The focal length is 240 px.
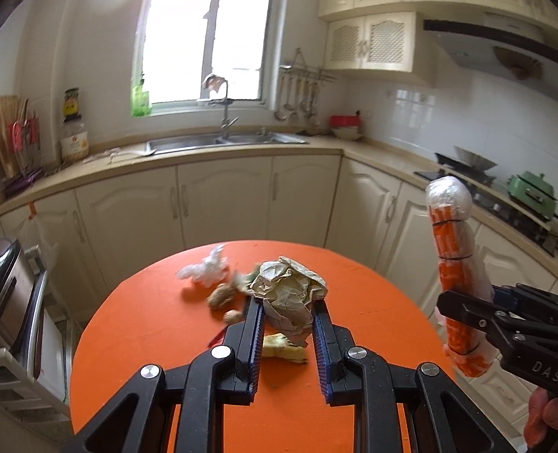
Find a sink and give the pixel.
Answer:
(217, 141)

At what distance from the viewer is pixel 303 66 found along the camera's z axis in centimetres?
150.7

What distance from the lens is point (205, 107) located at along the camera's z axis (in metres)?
1.367

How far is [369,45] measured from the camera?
1.189 m

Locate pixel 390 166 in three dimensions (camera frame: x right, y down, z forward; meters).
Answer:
(0.514, -0.285, 1.048)

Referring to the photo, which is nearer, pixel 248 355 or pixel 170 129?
pixel 248 355

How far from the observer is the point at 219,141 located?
1.200 m

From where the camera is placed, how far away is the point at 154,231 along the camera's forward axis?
97.3cm

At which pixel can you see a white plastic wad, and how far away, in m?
[206,268], 0.420 m

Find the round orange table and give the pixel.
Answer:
[160, 323]

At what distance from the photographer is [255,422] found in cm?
21.7

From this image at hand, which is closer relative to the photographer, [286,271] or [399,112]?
[286,271]

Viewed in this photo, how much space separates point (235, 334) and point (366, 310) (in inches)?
13.95

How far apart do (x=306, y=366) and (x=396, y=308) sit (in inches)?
7.98

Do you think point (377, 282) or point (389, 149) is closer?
point (377, 282)

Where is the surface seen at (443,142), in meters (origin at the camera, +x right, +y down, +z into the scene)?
(1.016, -0.550, 1.232)

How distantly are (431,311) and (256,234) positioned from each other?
95.7cm

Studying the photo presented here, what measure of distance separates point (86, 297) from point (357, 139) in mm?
2038

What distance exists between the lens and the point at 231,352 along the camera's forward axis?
0.248ft

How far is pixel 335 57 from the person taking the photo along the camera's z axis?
57.65 inches

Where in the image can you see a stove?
(519, 202)
